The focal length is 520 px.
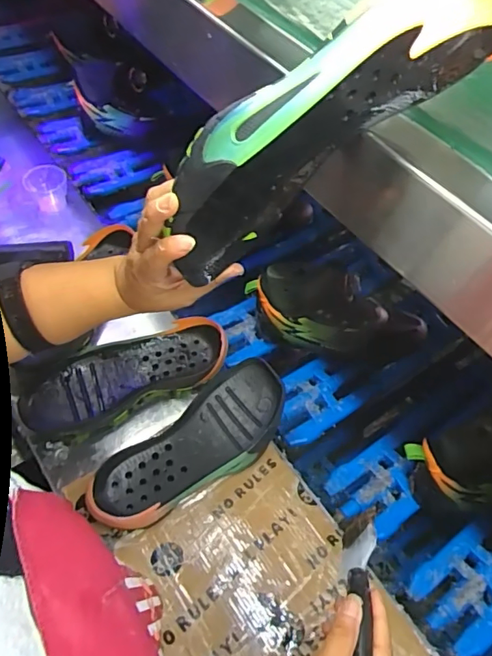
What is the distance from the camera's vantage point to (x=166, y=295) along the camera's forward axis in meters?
0.406

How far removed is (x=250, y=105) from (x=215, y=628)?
0.472 m

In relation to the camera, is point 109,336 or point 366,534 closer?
point 366,534

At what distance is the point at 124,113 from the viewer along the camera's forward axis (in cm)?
94.2

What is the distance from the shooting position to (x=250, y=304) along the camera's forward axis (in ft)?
2.598

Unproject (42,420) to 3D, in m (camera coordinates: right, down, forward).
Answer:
(-0.232, 0.106, 0.589)

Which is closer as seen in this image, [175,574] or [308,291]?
[175,574]

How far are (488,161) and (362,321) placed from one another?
1.244 feet

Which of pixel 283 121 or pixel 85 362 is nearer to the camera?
pixel 283 121

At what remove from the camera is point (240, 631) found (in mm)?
506

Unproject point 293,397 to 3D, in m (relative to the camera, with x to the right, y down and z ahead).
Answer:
(0.064, 0.093, 0.695)

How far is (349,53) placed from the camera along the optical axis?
0.915 ft

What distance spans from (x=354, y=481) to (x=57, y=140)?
0.827 metres

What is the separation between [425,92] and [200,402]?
16.21 inches

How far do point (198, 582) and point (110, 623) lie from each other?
239mm

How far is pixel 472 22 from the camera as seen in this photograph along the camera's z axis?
25.9 centimetres

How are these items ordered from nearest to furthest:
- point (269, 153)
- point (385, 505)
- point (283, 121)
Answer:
point (283, 121) → point (269, 153) → point (385, 505)

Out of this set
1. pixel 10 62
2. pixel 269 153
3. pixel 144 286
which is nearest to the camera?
pixel 269 153

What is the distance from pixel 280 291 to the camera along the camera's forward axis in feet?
2.220

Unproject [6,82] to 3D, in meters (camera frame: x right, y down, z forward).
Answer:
(-0.519, -0.531, 1.117)

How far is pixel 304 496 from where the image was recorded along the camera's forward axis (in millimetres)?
585

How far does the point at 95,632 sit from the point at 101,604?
0.058ft

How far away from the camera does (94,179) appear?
0.931 metres
